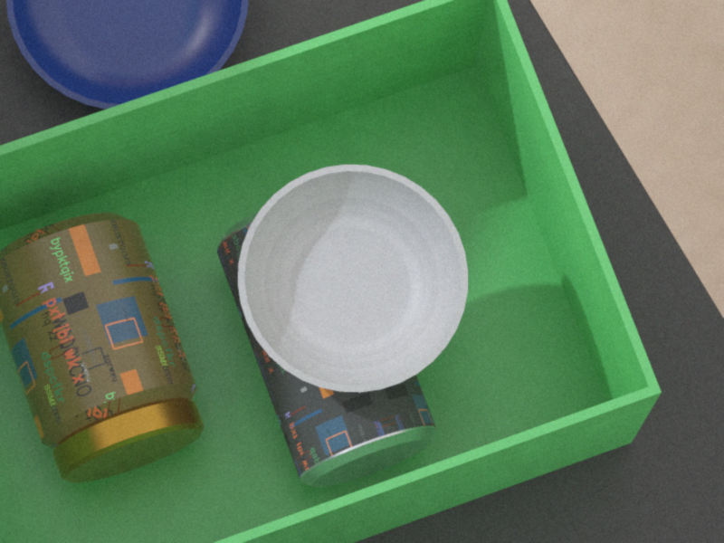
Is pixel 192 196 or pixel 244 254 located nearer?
pixel 244 254

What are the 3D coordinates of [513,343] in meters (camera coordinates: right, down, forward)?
(0.071, 0.034, 1.449)

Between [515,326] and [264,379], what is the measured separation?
127mm

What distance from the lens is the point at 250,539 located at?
130.7 centimetres

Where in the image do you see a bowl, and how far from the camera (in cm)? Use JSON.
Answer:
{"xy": [353, 278], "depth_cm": 138.1}

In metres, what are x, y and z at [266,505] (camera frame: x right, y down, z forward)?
(-0.044, 0.108, 1.428)

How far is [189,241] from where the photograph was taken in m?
1.457

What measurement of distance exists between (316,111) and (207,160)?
2.26 inches

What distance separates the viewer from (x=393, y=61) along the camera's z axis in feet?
4.670

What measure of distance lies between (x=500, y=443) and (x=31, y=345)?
219 millimetres

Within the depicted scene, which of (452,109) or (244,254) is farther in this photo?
(452,109)

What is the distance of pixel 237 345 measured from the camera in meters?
1.446

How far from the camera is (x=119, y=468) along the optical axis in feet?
4.628

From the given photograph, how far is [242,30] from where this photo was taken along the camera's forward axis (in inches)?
57.54

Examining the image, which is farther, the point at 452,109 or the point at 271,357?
the point at 452,109

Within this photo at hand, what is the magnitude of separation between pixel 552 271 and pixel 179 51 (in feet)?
0.680

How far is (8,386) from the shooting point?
56.64 inches

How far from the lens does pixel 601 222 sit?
4.814 feet
